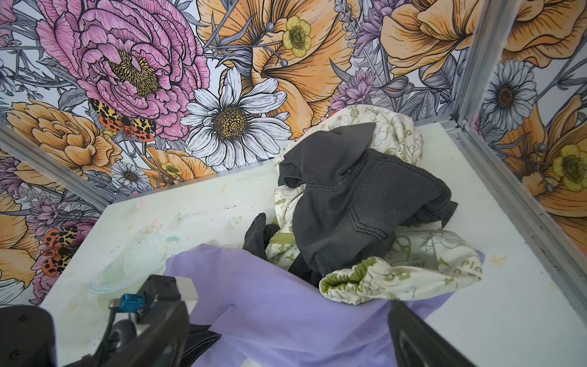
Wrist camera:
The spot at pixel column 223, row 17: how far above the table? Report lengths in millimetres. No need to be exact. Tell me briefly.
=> It's 317 mm up.
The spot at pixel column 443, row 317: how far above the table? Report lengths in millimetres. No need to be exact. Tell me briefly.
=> Its height is 0 mm.
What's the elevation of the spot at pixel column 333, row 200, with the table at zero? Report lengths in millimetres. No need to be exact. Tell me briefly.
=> It's 118 mm up.
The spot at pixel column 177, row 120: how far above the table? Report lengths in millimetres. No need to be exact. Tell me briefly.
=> Its height is 176 mm.
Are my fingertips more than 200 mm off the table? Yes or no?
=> Yes.
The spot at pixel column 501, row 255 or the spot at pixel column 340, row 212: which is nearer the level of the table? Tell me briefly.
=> The spot at pixel column 501, row 255 is lower.
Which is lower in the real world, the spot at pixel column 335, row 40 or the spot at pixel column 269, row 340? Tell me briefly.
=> The spot at pixel column 269, row 340 is lower.
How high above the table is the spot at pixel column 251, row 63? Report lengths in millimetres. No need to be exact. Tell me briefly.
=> It's 233 mm up.
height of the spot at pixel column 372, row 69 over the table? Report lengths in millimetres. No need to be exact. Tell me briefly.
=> It's 138 mm up.
